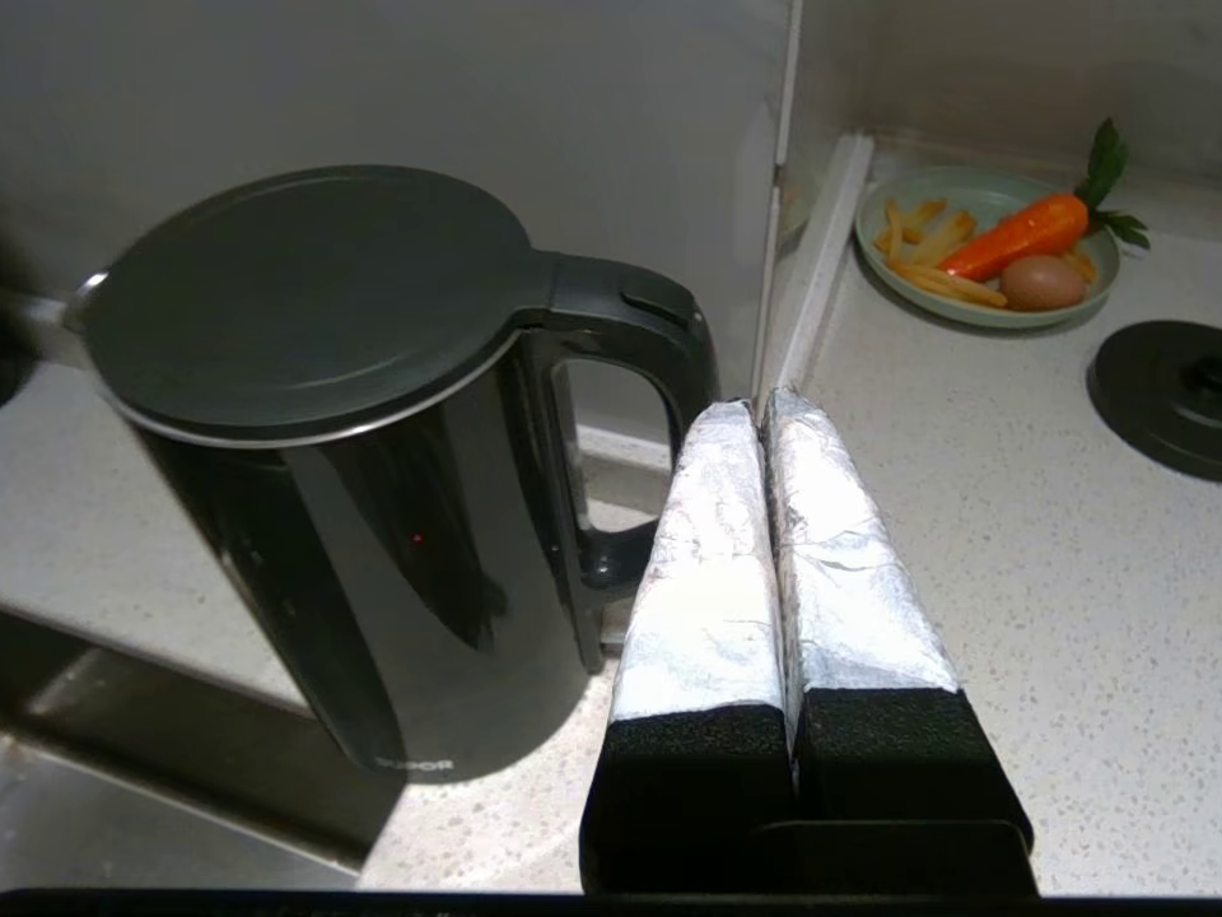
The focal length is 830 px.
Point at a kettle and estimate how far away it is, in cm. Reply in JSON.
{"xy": [353, 485], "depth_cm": 22.5}
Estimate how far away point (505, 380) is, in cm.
24.0
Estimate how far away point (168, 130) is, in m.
0.40
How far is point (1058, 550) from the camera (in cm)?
46.4
